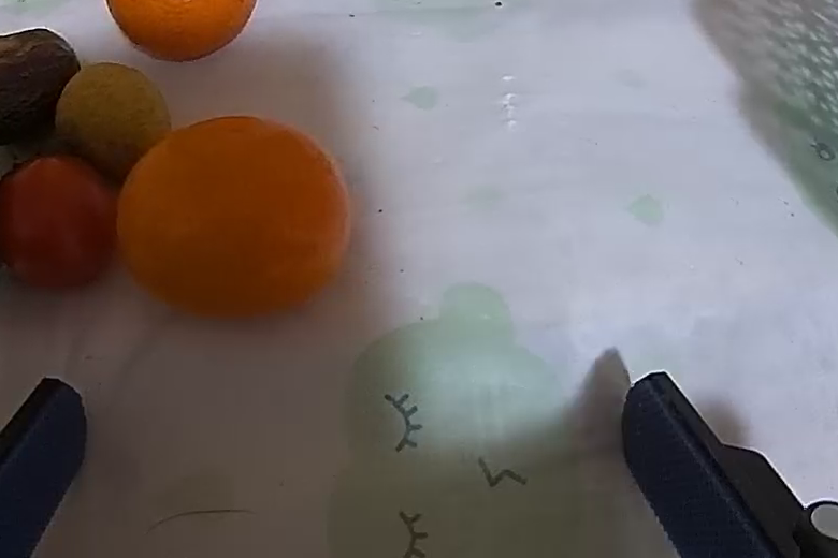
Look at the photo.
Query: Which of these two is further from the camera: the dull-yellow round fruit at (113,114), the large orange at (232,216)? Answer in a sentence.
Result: Comparing how far the dull-yellow round fruit at (113,114) and the large orange at (232,216) are from the camera, the farther is the dull-yellow round fruit.
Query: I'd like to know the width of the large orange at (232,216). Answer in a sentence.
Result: From the image, the width of the large orange at (232,216) is estimated at 4.1 cm.
